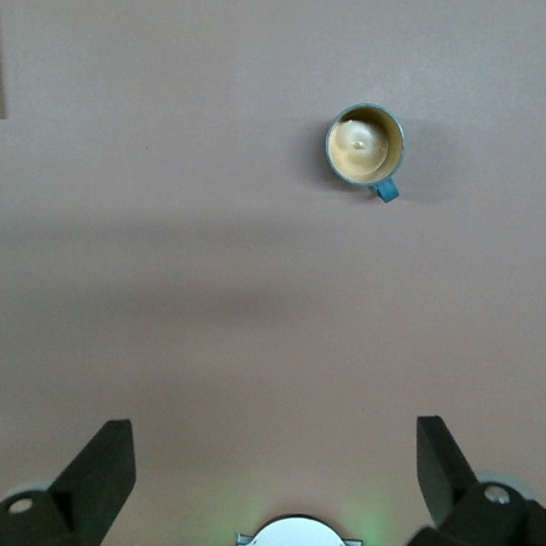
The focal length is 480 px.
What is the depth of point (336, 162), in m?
0.574
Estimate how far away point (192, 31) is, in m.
0.568
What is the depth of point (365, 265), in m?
0.618
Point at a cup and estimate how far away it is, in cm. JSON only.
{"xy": [365, 141], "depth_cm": 58.6}
